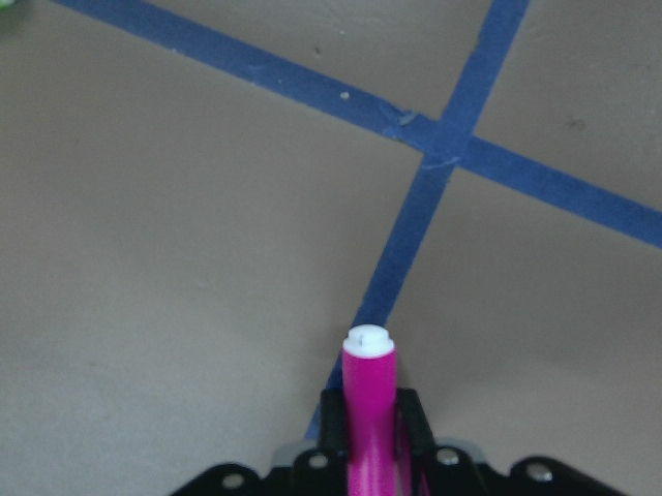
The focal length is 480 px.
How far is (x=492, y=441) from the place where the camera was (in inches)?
6.19

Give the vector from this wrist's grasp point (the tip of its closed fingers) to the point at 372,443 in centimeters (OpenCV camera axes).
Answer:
(0.0, 0.0, -1.7)

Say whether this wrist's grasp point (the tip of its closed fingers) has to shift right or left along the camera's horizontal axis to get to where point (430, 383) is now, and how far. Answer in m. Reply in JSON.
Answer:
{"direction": "right", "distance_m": 0.020}

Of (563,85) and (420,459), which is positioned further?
(563,85)

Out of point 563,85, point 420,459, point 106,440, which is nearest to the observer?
point 420,459

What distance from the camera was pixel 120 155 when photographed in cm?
15.0

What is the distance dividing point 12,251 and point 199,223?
2.49 inches

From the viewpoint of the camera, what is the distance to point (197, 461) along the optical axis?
163mm

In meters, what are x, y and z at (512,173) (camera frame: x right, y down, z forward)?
(0.054, -0.023, 0.144)

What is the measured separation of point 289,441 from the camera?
6.34 inches

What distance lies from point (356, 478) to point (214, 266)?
79 mm

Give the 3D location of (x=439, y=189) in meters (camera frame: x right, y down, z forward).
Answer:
(0.032, -0.018, 0.146)

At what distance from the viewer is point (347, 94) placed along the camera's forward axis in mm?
143

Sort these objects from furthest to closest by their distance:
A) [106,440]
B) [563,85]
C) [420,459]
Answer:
[106,440]
[563,85]
[420,459]

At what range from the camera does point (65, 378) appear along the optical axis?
162mm

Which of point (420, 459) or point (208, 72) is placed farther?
point (208, 72)

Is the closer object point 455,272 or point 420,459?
point 420,459

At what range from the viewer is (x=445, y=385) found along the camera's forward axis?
0.15 meters

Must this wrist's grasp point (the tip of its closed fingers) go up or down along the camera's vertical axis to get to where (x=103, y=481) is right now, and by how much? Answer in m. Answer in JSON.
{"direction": "down", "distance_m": 0.023}

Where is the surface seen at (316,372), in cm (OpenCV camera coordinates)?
(-0.5, 4.0, 15.7)

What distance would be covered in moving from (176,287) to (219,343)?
0.02 m

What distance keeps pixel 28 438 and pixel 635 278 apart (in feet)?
0.68

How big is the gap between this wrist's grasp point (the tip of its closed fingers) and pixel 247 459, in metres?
0.04

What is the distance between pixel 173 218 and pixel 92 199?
0.03m

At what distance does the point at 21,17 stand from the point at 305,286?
11.9 centimetres

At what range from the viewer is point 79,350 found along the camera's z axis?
160mm

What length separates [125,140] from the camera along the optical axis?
14.9cm
